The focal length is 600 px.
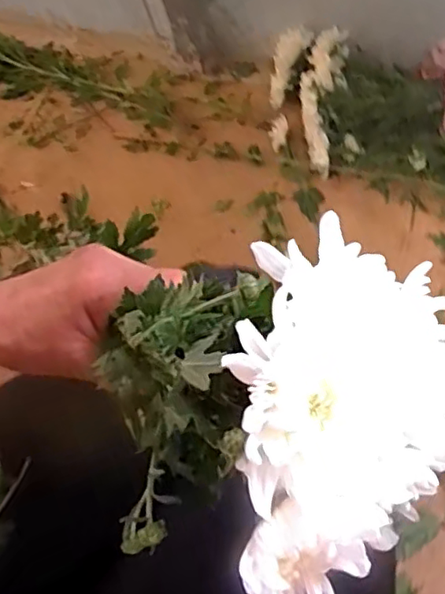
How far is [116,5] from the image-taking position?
1.28 metres

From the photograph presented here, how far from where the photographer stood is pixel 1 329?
349 millimetres

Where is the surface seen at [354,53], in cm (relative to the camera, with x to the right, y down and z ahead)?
(21.3, -38.8, 94.4)

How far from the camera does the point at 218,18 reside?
104.1 cm

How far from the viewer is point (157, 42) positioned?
3.604ft

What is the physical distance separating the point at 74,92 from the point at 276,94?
36.7 cm

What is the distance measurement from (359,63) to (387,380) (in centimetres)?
83.5

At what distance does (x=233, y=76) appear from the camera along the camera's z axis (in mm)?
1094

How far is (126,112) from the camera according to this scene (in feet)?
3.58

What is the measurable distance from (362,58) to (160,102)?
36.0 centimetres

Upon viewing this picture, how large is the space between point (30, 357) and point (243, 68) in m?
0.87

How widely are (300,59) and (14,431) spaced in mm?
771

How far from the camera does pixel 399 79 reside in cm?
90.3

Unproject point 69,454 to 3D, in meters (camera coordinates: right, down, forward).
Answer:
(-0.096, 0.103, 0.411)

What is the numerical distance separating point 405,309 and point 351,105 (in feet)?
2.46

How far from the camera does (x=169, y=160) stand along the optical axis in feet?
3.40

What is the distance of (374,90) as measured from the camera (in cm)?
89.7

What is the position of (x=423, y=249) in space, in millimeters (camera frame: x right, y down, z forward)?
(305, -72, 875)
